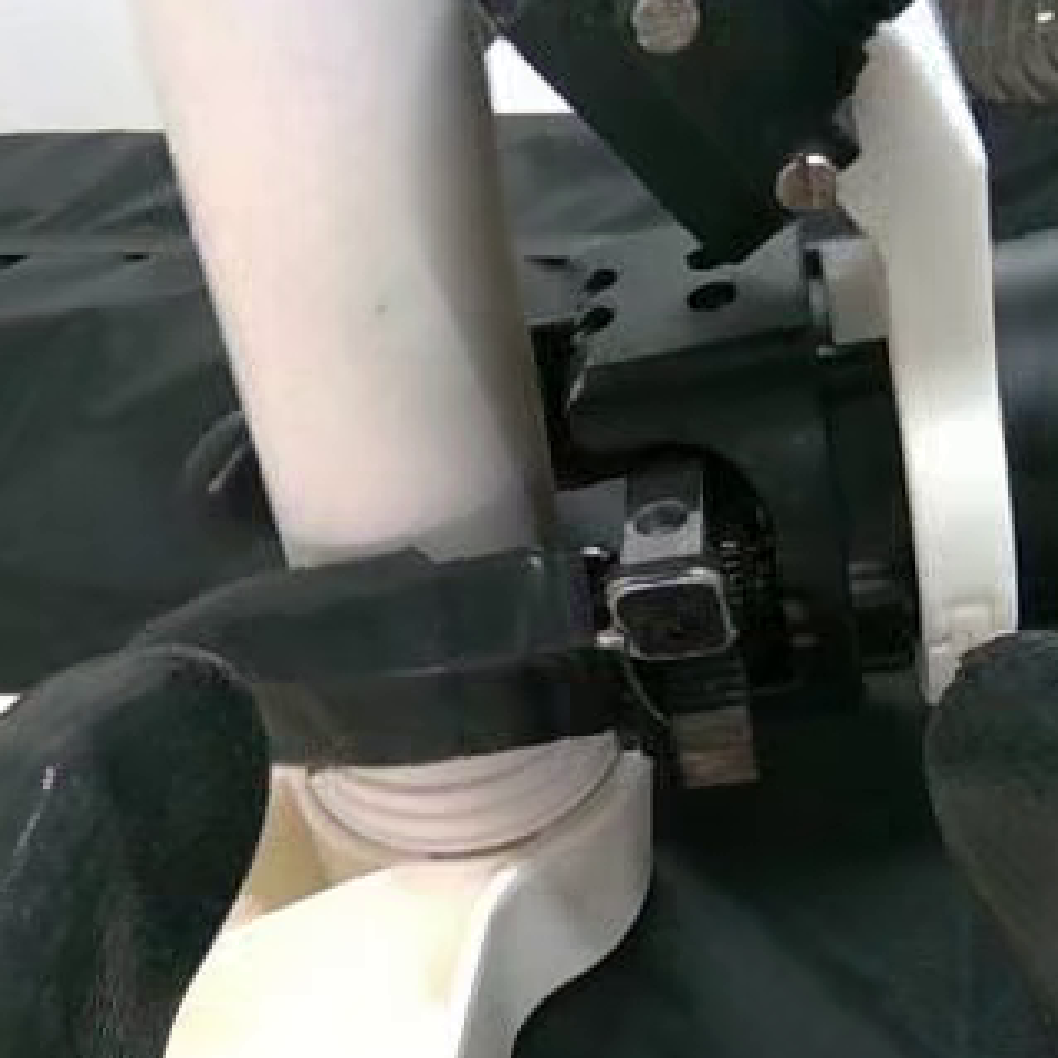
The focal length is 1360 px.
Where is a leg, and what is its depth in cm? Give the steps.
Position in the image: (336, 200)
Edge pixels: (191, 210), (492, 163)
Apparent size = √((492 − 191)² + (210 − 163)²) = 305 px
Physical size ≈ 3.6 cm
Depth = focal length × physical size ÷ apparent size = 1360 × 3.6 ÷ 305 = 16.1 cm
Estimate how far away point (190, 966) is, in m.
0.093
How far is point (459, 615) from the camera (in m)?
0.158
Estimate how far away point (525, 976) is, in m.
0.185
